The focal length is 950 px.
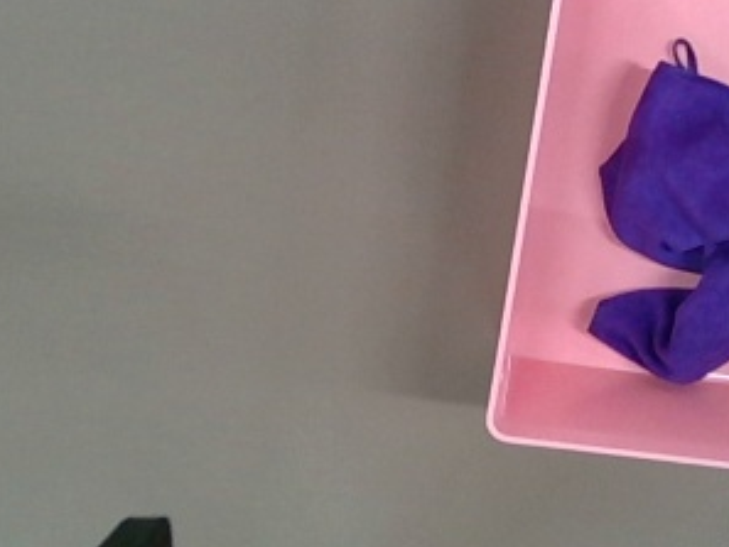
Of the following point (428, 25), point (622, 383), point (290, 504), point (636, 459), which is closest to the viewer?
point (428, 25)

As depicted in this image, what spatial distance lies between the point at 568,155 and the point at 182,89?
0.821 ft

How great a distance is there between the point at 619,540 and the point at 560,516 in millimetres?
49

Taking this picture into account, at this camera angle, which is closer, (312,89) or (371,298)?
(312,89)

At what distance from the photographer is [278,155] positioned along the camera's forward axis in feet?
2.074

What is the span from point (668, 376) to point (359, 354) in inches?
8.38

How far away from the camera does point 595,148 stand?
0.601 m

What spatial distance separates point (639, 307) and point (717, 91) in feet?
0.506

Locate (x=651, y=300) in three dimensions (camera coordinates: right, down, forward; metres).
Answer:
(0.193, 0.019, 0.622)

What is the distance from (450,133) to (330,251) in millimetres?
115

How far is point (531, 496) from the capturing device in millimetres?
699

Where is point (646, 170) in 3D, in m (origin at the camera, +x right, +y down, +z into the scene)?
(0.173, -0.063, 0.565)

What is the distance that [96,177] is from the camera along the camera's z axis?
0.654 meters

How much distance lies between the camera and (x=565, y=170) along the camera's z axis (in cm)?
60.9

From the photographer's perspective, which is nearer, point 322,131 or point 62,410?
point 322,131

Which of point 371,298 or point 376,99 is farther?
point 371,298

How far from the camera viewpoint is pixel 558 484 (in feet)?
2.272

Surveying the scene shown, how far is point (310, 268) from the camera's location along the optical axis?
657mm

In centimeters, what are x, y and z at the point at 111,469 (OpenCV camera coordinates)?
(-17.7, 13.9, 73.2)

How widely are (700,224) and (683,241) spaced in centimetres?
1.8

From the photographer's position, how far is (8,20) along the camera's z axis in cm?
62.5

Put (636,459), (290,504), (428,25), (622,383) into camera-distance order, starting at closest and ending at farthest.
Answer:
(428,25) < (622,383) < (636,459) < (290,504)

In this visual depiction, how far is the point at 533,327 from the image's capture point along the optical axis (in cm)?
64.9
